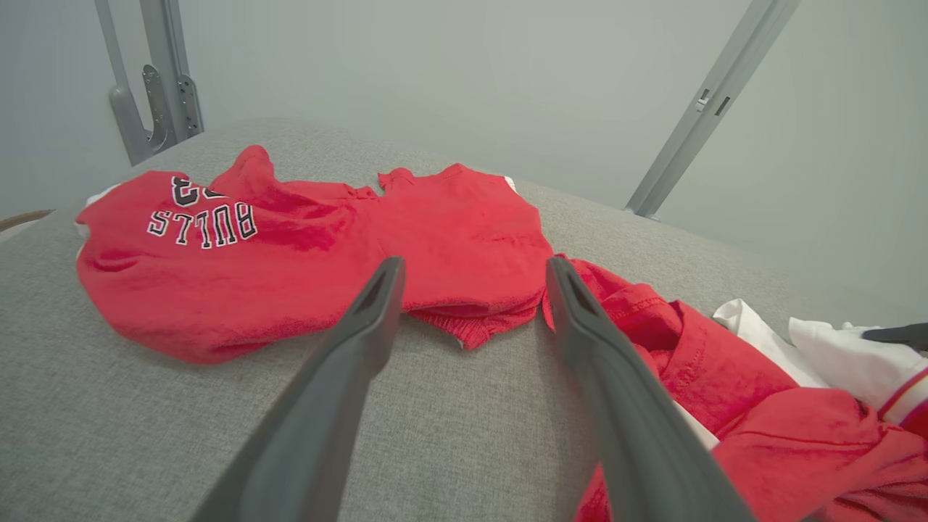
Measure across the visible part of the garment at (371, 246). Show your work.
Physical span ≈ 28.0 cm
Edge pixels: (76, 262), (543, 237)
Span in pixels = √((543 - 76)² + (262 - 237)²) = 468 px
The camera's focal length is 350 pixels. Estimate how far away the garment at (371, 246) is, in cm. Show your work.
Depth = focal length × physical span / span in pixels = 350 × 28.0 / 468 = 20.9 cm
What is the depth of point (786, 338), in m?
0.312
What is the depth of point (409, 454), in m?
0.176
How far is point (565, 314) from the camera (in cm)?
8.4
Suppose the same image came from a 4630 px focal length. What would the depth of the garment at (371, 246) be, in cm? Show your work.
Depth = focal length × physical span / span in pixels = 4630 × 28.0 / 468 = 277.0 cm
